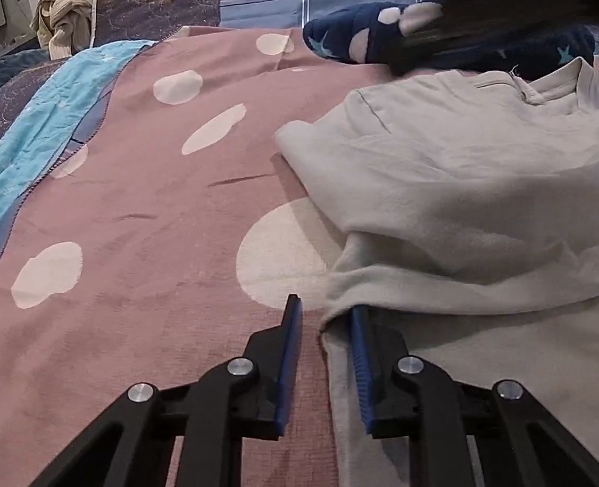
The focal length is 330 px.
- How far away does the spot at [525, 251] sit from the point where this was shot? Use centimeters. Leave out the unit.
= 11.8
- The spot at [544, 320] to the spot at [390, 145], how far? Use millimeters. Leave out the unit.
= 129
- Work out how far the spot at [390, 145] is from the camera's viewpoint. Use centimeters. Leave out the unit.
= 18.2
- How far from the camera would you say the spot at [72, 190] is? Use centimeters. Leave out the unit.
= 25.8
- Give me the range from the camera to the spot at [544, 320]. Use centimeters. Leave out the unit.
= 9.8
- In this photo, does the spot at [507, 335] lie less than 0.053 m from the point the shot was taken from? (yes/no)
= no
